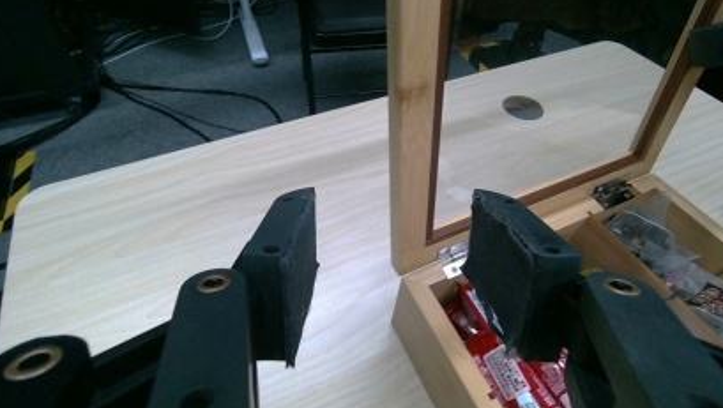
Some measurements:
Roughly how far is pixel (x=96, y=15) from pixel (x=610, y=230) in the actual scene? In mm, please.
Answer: 2268
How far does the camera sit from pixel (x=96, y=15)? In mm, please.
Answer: 1788
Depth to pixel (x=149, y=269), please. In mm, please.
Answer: 320
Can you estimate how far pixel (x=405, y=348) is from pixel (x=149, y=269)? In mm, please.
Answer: 219
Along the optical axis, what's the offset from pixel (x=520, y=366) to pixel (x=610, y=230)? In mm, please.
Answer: 73
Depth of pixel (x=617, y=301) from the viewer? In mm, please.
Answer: 65
